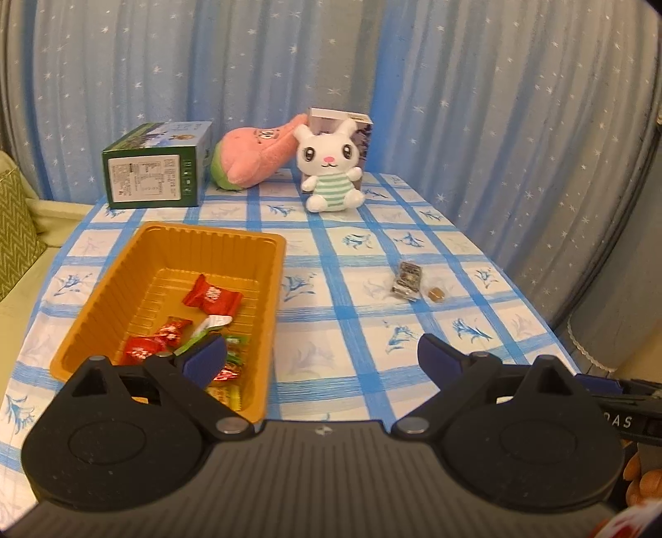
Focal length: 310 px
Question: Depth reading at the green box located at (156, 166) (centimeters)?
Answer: 50.8

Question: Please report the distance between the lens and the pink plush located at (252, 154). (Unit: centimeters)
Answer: 60.7

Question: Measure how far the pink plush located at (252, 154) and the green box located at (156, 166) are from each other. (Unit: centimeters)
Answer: 20.2

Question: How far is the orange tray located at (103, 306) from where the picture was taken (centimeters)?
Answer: 28.2

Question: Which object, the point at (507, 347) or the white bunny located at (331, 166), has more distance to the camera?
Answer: white bunny located at (331, 166)

